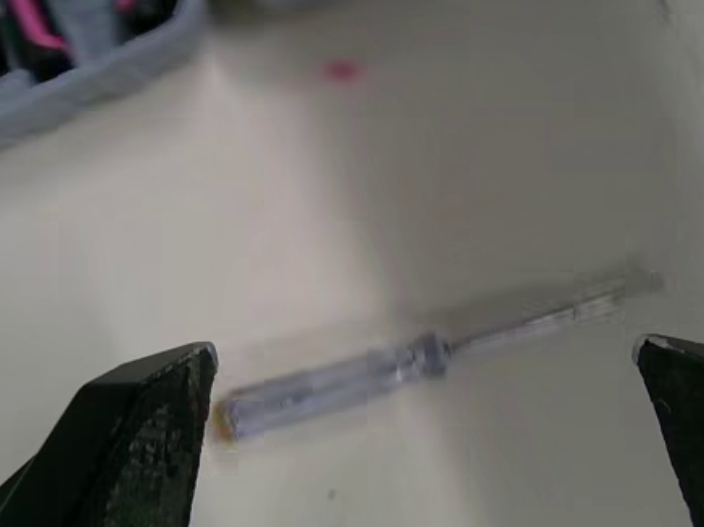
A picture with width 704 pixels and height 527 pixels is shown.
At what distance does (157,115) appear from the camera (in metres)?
0.189

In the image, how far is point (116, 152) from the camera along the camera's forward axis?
19.0 centimetres

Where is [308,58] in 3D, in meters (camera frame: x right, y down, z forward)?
(-0.012, -0.058, 0.184)

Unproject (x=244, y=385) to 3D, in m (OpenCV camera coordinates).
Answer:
(-0.031, 0.035, 0.180)

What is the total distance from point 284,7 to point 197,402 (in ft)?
0.428

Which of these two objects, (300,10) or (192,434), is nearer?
(192,434)

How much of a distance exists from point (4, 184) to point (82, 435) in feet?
0.508

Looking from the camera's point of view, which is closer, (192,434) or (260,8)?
(192,434)

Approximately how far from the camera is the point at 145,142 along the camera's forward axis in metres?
0.189

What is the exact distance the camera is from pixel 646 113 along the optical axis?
6.80 inches

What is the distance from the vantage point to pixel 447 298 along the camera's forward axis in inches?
6.87

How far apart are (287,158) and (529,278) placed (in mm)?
76

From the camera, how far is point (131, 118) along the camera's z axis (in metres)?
0.190

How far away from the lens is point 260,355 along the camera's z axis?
0.180 m

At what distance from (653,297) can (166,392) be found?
13.6 cm

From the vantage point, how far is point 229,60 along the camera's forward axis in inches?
7.38

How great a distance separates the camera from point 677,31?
173mm

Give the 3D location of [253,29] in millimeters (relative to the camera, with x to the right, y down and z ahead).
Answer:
(-28, -67, 187)

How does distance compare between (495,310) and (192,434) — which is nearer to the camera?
(192,434)

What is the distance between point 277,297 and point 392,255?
0.114 ft

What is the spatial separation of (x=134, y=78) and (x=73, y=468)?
6.04 inches
